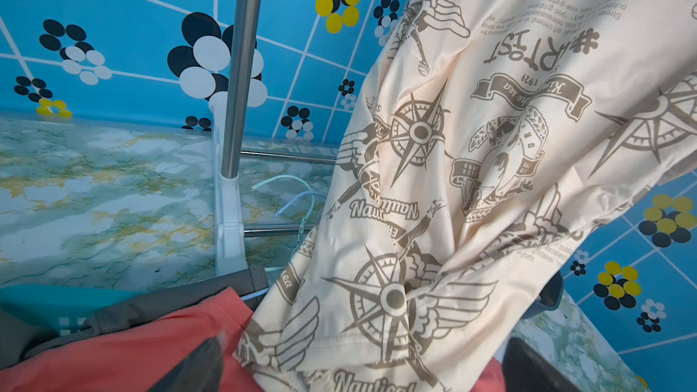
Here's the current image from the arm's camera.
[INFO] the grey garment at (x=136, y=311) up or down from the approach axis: down
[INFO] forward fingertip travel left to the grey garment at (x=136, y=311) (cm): 9.5
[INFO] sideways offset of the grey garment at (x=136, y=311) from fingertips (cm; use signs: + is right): -16.9
